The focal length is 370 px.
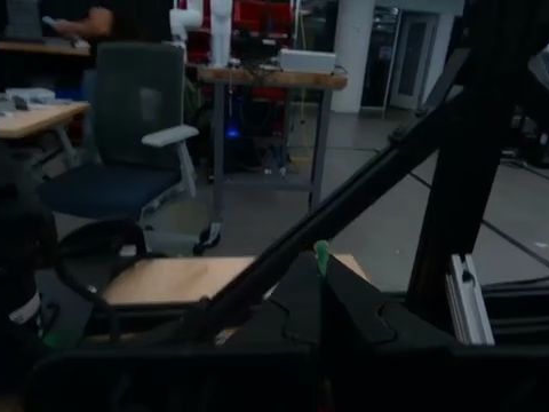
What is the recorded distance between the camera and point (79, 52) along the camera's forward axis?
320.4 cm

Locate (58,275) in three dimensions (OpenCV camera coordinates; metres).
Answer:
(-0.182, 0.058, 0.314)

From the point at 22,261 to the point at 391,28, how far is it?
18.255 ft

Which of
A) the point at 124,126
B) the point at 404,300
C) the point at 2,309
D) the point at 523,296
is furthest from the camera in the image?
the point at 124,126

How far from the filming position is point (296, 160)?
2976 millimetres

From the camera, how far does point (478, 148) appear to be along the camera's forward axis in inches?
10.73

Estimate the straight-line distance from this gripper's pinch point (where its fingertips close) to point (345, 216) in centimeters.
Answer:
16.9

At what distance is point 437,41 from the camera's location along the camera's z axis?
5.00 m

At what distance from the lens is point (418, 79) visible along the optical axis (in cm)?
517.3

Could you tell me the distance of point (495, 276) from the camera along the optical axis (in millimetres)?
1915

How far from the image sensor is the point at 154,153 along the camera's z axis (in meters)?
1.80

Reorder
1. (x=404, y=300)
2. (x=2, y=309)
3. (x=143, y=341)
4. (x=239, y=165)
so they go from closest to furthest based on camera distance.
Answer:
(x=2, y=309), (x=143, y=341), (x=404, y=300), (x=239, y=165)

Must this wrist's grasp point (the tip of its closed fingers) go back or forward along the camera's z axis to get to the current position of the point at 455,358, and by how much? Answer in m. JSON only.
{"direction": "back", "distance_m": 0.075}

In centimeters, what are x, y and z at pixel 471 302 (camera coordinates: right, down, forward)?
(16.0, 7.8, 29.3)

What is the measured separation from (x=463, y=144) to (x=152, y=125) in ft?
5.59

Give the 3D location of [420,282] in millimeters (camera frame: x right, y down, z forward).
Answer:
(128, 67, 320)

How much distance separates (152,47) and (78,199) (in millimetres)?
792

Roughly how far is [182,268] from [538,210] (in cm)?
326.0

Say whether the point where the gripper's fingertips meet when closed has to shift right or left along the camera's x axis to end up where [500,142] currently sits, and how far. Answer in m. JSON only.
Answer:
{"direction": "right", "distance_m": 0.157}

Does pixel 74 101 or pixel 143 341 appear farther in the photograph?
pixel 74 101

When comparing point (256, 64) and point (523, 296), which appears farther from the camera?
point (256, 64)

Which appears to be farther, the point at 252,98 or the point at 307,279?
the point at 252,98

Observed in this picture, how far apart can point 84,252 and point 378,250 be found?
6.449 feet

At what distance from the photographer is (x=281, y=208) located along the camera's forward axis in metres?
2.64

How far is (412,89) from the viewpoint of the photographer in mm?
5239

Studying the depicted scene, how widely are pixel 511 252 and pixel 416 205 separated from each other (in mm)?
840

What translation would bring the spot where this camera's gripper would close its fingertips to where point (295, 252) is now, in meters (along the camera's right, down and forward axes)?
(0.004, 0.015, 0.171)
